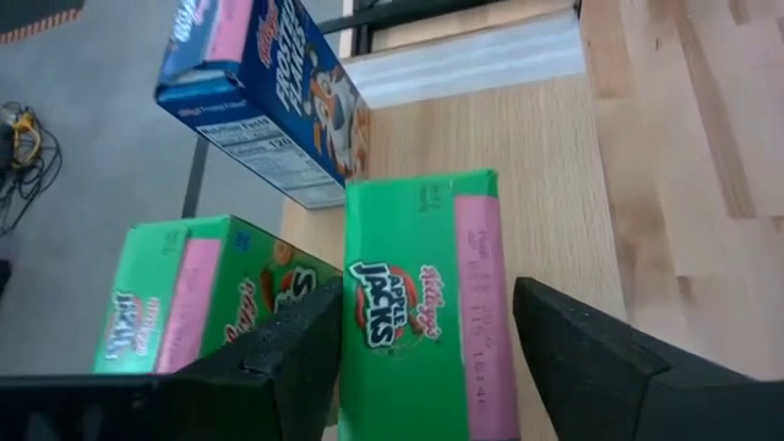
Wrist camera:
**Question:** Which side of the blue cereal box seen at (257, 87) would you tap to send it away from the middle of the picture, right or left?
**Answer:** Right

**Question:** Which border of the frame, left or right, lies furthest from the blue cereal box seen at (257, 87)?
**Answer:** Right

